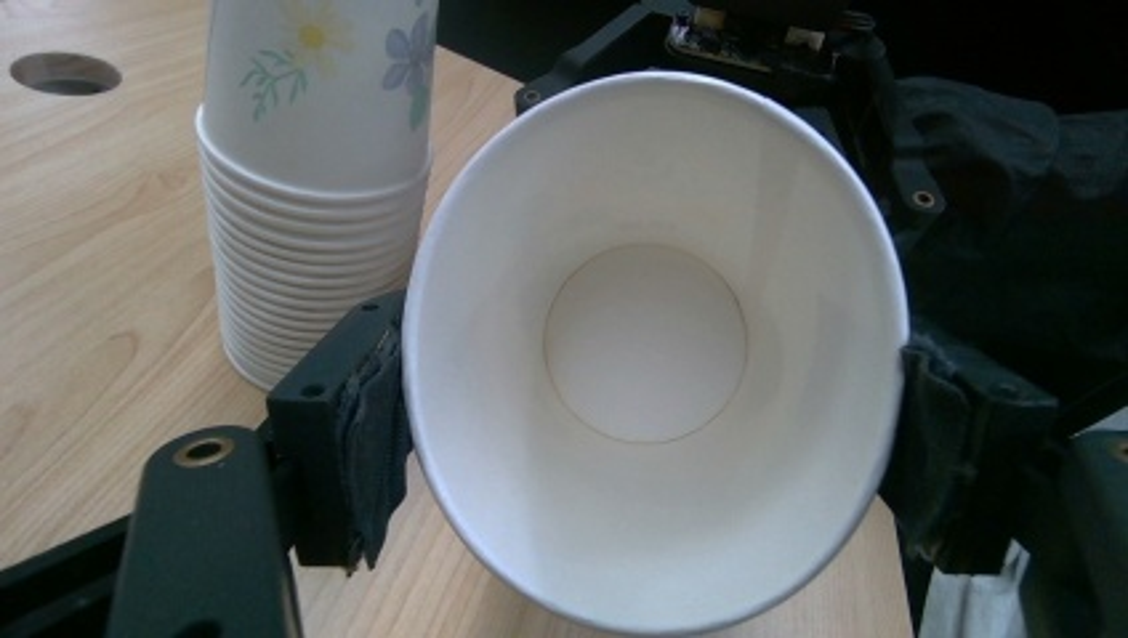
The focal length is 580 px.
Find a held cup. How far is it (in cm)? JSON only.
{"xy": [653, 352], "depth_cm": 13.4}
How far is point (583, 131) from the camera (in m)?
0.091
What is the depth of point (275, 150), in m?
0.160
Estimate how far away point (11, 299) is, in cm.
22.6
